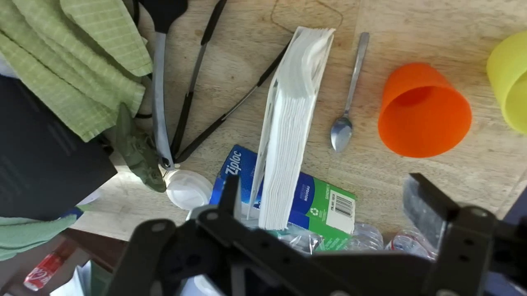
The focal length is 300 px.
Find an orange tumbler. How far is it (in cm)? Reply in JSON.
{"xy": [425, 117], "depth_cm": 32.8}
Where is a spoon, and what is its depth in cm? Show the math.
Pixel: (343, 128)
Endpoints: (336, 152), (366, 32)
Size in pixels = sqrt((366 - 336)**2 + (152 - 32)**2) = 124 px
Actual size ~ 15.0 cm
Depth = focal length * actual size / size in pixels = 300 * 15.0 / 124 = 36.3 cm
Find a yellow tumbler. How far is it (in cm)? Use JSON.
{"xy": [507, 58], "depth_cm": 26.1}
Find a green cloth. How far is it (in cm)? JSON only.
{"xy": [74, 48], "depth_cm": 35.7}
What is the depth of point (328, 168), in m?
0.440
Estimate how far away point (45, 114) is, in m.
0.415
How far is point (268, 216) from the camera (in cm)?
26.9
